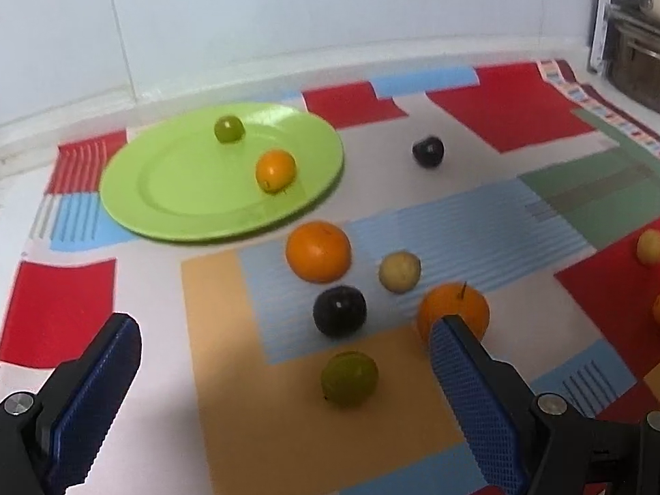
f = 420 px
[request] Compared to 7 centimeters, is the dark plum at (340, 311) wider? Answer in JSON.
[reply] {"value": false}
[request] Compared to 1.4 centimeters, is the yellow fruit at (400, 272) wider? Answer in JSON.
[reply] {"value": true}
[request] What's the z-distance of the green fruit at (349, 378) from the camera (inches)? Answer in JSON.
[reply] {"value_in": 7.4}
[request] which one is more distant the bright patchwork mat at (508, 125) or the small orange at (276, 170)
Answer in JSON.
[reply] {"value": "bright patchwork mat"}
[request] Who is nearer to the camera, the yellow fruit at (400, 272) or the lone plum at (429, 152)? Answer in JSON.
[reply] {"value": "yellow fruit"}
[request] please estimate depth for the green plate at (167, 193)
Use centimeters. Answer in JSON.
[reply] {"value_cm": 35.8}
